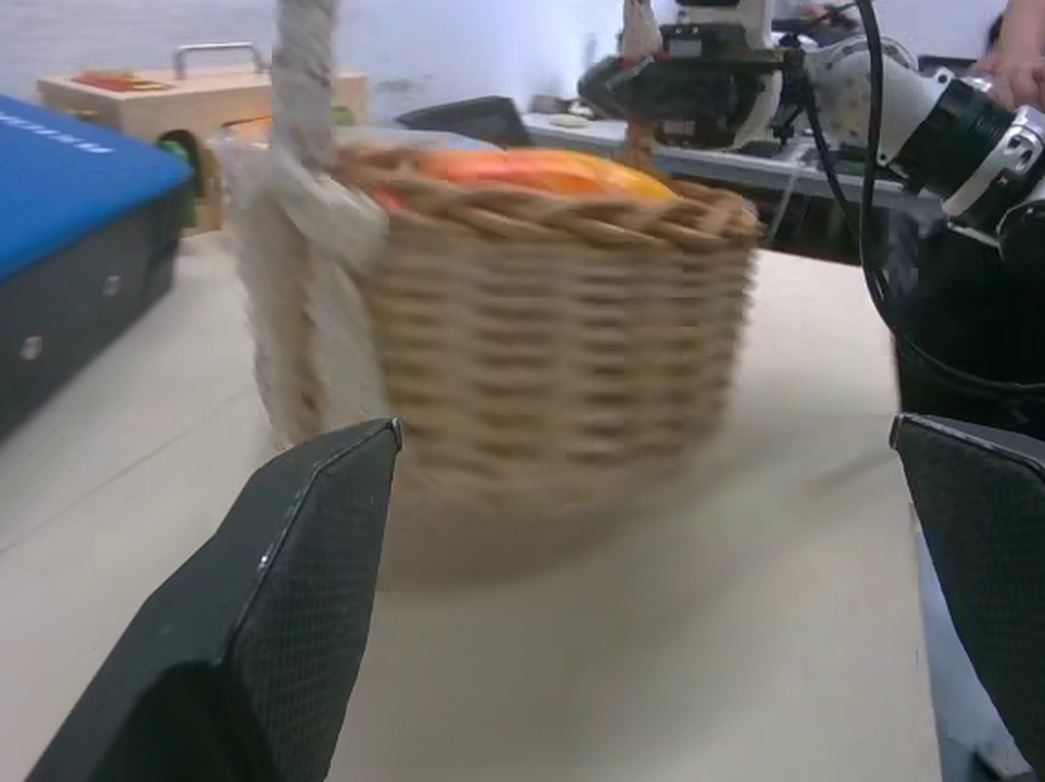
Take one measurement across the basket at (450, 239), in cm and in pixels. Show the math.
Real size ≈ 16.9 cm
Opposite edges: (237, 189), (744, 308)
Size in pixels = √((744 − 237)² + (308 − 189)²) = 521 px
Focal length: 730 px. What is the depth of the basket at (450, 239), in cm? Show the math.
Depth = focal length × real size / size in pixels = 730 × 16.9 / 521 = 23.7 cm
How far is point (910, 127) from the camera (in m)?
0.37
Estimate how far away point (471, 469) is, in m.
0.24
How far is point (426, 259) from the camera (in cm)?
20.7
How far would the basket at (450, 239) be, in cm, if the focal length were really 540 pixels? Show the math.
Depth = focal length × real size / size in pixels = 540 × 16.9 / 521 = 17.5 cm
